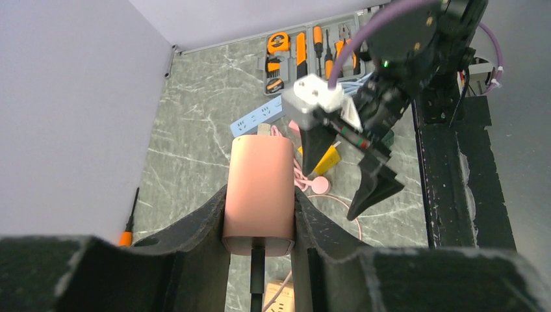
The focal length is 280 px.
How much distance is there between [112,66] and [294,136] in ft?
1.665

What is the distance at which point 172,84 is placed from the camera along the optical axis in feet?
2.887

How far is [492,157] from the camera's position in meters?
0.505

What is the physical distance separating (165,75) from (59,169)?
1.452ft

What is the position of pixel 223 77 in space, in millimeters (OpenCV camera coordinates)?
(-148, -235, 816)

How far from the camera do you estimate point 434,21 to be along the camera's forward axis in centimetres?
23.0

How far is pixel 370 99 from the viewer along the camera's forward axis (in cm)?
30.8

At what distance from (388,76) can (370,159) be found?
0.085m

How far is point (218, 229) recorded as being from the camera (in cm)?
10.3

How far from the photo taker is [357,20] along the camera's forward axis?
28.21 inches

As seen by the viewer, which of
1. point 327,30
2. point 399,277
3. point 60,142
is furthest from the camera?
point 327,30

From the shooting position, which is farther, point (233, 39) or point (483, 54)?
point (233, 39)

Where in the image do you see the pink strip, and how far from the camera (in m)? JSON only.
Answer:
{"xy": [258, 195], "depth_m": 0.108}

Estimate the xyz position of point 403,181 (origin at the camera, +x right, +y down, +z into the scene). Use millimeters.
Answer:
(252, 46, 548)

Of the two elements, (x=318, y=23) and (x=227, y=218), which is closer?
(x=227, y=218)

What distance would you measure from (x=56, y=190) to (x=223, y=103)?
43.1 centimetres

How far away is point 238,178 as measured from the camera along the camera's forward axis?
111 millimetres

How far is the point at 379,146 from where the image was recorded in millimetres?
302
